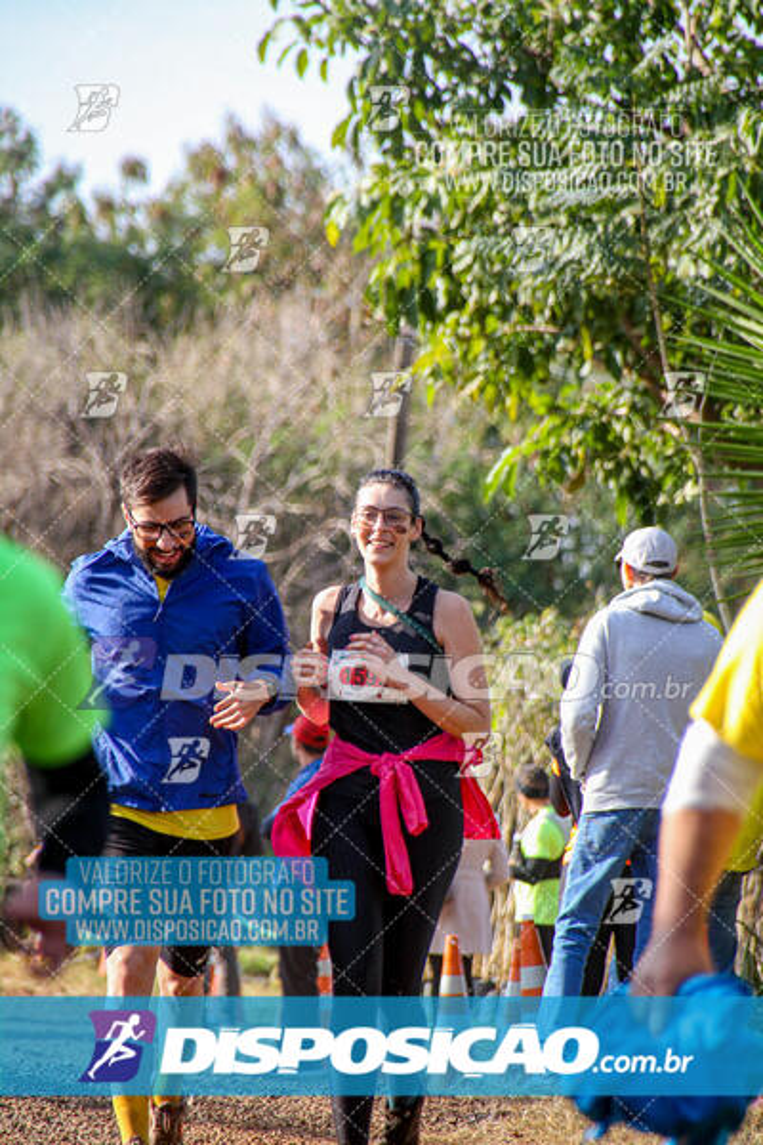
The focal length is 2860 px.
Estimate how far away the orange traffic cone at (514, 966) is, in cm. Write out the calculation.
Opposite edges: (514, 937), (514, 996)
Actual span ≈ 25.9 cm
Apparent span = 996 − 937 = 59 px
Distance from the camera = focal length × actual span ÷ apparent span = 2860 × 25.9 ÷ 59 = 1255.5 cm
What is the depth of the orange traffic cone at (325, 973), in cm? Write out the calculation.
Opposite edges: (325, 944), (325, 996)
Actual span ≈ 24.6 cm
Apparent span = 996 − 944 = 52 px
Distance from the camera = focal length × actual span ÷ apparent span = 2860 × 24.6 ÷ 52 = 1353.0 cm
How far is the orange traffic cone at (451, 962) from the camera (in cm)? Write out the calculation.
Opposite edges: (453, 935), (453, 997)
Actual span ≈ 24.0 cm
Apparent span = 997 − 935 = 62 px
Distance from the camera = focal length × actual span ÷ apparent span = 2860 × 24.0 ÷ 62 = 1107.1 cm
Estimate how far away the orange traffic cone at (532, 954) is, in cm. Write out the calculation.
Opposite edges: (531, 921), (532, 996)
Actual span ≈ 31.1 cm
Apparent span = √((532 − 531)² + (996 − 921)²) = 75 px
Distance from the camera = focal length × actual span ÷ apparent span = 2860 × 31.1 ÷ 75 = 1185.9 cm
